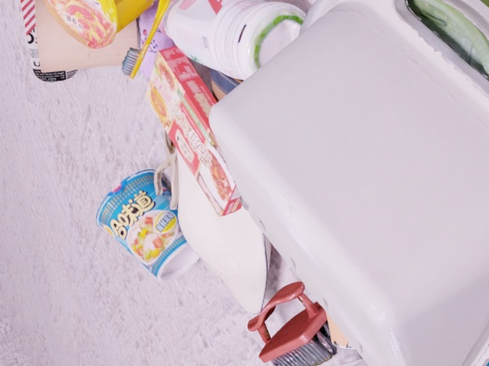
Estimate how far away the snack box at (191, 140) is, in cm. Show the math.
Endpoints: (157, 53), (240, 208)
Physical size ≈ 16.5 cm
Apparent size = sqrt((240 - 157)^2 + (208 - 53)^2) = 176 px
Focal length ≈ 830 px
Depth = focal length * physical size / apparent size = 830 * 16.5 / 176 = 77.8 cm
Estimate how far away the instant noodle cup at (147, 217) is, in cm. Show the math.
Endpoints: (120, 182), (182, 272)
Physical size ≈ 12.9 cm
Apparent size = sqrt((182 - 120)^2 + (272 - 182)^2) = 109 px
Depth = focal length * physical size / apparent size = 830 * 12.9 / 109 = 98.2 cm
